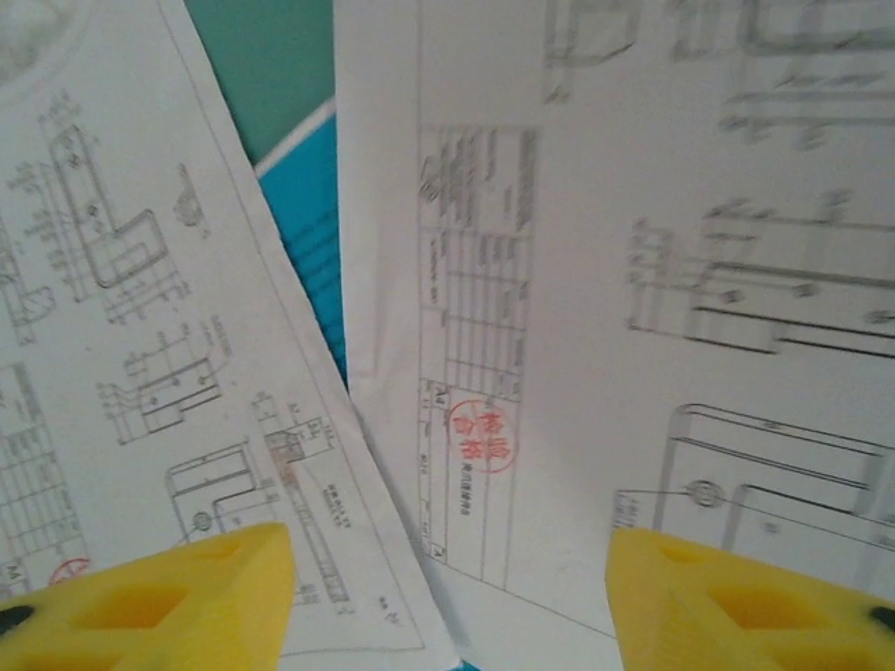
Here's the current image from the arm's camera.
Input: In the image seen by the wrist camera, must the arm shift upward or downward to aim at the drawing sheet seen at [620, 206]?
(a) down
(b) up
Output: b
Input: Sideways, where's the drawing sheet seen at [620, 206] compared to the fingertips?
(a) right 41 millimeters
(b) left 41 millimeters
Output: a
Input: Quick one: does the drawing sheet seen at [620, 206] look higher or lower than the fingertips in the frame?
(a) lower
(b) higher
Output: b
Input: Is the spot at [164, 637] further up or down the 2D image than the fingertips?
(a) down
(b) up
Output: a
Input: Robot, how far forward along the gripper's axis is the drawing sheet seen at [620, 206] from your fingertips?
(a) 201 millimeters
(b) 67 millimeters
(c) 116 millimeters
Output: b
